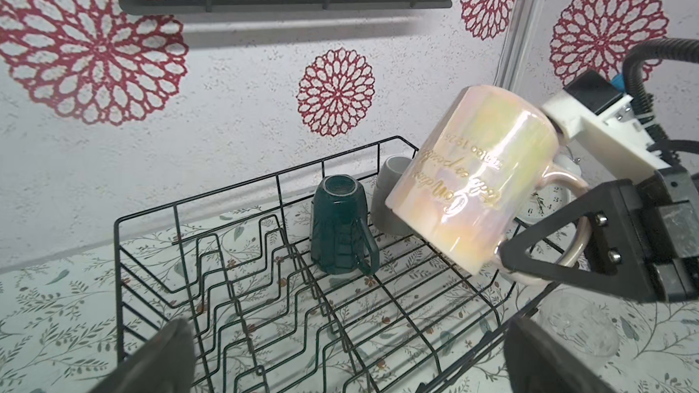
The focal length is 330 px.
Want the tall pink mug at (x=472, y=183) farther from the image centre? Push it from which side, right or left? left
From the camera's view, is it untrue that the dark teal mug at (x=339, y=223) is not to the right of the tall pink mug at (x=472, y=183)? no
